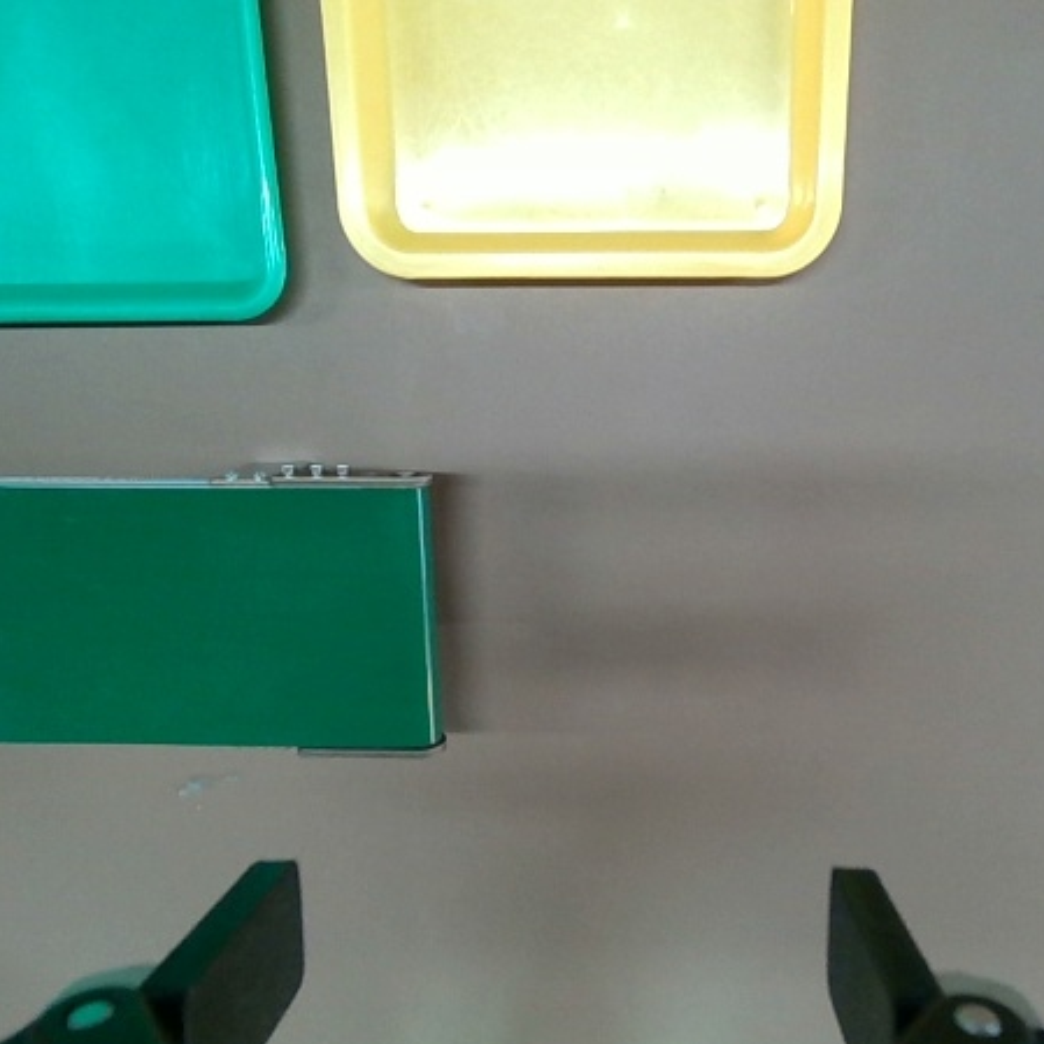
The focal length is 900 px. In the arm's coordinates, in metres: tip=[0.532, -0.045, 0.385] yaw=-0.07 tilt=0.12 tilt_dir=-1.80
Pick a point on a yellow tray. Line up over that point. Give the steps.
Yellow tray: at (522, 138)
Where the gripper would land: (621, 509)
Gap right in the image ≈ -0.052 m
Gap up in the image ≈ 0.207 m
Image right, in the arm's axes = (cos(yaw), sin(yaw)) = (cos(-0.07), sin(-0.07)) = (0.998, -0.070)
Image up, in the arm's axes = (-sin(yaw), cos(yaw)) = (0.070, 0.998)
Move = gap right · image right + gap up · image up = -0.052 · (0.998, -0.070) + 0.207 · (0.070, 0.998) = (-0.037, 0.210) m
Target = tip + move = (0.532, -0.045) + (-0.037, 0.210) = (0.495, 0.165) m
Distance to move = √((-0.037)² + 0.210²) = 0.213 m
Lined up already (within 0.02 m)? 0.213 ≥ 0.02, so no
